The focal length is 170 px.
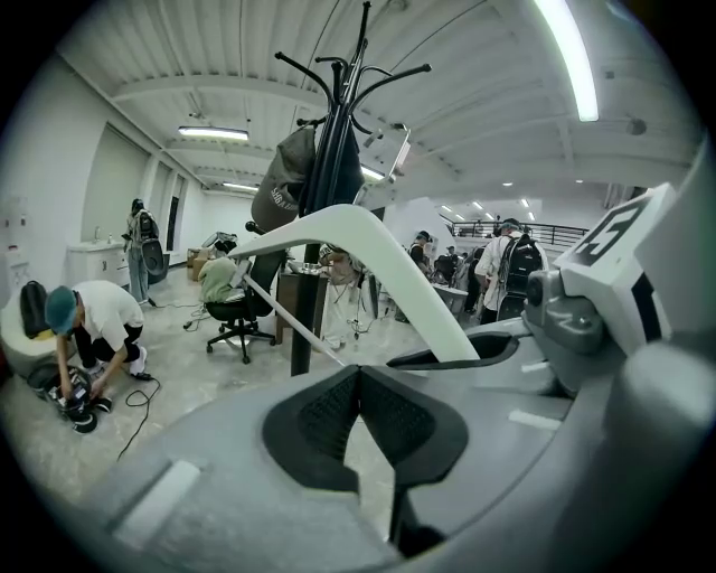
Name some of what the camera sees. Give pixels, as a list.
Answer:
- hanger (374, 264)

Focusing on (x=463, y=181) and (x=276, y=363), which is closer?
(x=276, y=363)

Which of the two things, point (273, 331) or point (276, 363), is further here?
point (273, 331)

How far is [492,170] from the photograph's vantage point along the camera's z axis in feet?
6.968

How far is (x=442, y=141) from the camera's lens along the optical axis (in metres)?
1.905

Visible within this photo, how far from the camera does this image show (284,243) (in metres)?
0.149

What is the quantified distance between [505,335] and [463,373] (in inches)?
1.90

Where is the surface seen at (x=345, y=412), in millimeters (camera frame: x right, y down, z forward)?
(-7, 74, 84)

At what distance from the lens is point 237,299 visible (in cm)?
131.6

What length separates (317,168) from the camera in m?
0.322

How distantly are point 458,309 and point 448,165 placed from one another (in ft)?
8.591

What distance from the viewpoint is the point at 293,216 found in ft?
1.294

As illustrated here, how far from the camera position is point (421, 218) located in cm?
400.3

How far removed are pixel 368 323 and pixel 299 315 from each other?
7.786 feet

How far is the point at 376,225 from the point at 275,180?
0.333 meters

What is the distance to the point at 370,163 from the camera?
296.4 centimetres

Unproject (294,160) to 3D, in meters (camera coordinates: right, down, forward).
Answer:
(-0.143, -0.283, 0.320)

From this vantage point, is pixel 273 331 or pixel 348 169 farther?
pixel 273 331
